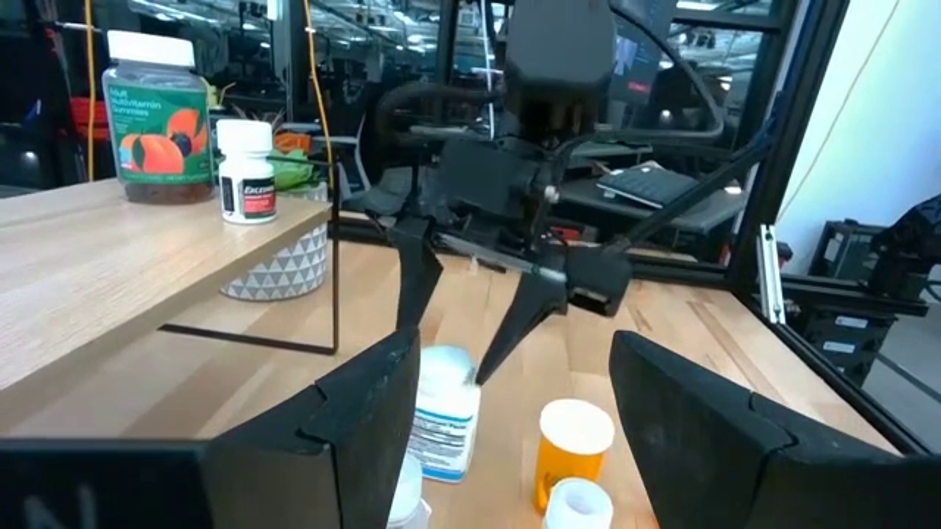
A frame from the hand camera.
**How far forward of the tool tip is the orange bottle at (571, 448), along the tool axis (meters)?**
Something like 0.130 meters.

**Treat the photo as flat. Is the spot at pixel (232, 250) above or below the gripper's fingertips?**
In the photo, the spot at pixel (232, 250) is above the gripper's fingertips.

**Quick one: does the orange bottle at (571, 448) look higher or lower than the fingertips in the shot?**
The orange bottle at (571, 448) is lower in the shot.

